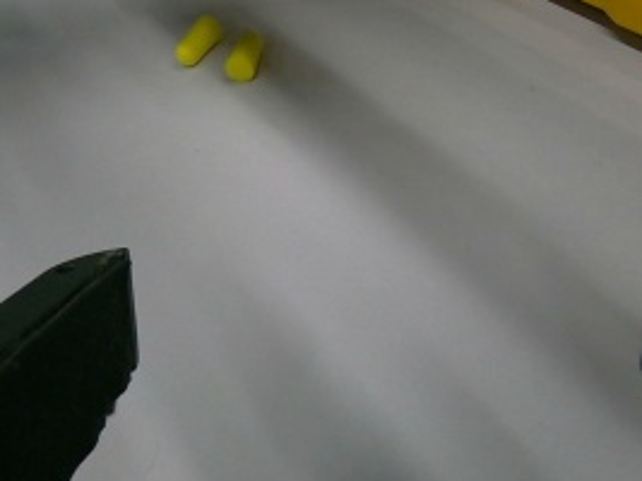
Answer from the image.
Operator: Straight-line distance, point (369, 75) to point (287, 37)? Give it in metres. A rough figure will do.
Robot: 0.05 m
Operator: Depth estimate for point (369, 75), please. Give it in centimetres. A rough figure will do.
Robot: 22 cm
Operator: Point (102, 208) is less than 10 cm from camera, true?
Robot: No
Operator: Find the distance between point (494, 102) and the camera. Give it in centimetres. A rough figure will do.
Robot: 20 cm
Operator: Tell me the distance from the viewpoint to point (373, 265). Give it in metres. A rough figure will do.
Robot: 0.16 m
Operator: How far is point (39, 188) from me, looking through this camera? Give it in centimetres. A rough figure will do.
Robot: 21 cm
